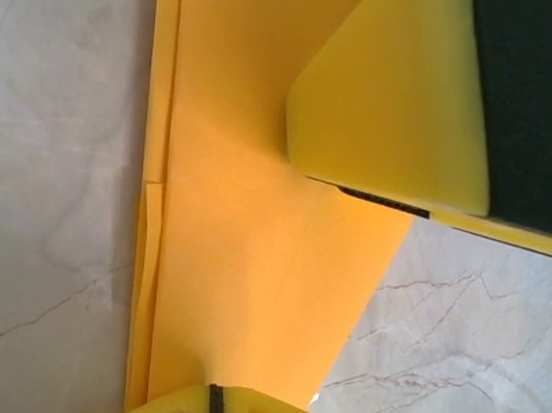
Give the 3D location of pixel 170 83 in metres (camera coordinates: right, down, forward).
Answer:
(-0.017, -0.020, 0.084)

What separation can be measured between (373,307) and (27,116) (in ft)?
0.323

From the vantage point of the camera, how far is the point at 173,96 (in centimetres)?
8.4

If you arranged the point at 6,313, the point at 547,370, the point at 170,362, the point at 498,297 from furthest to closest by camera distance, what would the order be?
the point at 547,370, the point at 498,297, the point at 170,362, the point at 6,313

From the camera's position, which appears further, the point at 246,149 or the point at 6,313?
the point at 246,149

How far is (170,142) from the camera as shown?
0.276 ft

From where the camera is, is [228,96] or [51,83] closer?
[51,83]

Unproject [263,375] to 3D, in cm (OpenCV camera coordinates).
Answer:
(-0.3, 3.4, 10.7)

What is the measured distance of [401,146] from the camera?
0.067 m

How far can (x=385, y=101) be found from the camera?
69mm

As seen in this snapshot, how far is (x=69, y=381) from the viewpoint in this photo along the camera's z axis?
7.7cm

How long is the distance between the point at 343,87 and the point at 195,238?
34 millimetres

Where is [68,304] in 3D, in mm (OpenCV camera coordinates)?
(-31, 15, 76)

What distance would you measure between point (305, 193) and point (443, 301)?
8.1cm

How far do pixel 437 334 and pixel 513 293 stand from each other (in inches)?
2.33

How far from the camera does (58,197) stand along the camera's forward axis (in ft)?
0.241

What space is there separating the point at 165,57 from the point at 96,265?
0.034m

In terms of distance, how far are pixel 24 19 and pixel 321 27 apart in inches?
2.30

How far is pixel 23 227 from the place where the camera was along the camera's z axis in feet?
0.229

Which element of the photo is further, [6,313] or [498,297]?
[498,297]

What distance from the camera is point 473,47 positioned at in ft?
0.196

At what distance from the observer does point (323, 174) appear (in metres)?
0.084

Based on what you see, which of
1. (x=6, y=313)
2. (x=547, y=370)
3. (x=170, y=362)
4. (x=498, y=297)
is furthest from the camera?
(x=547, y=370)
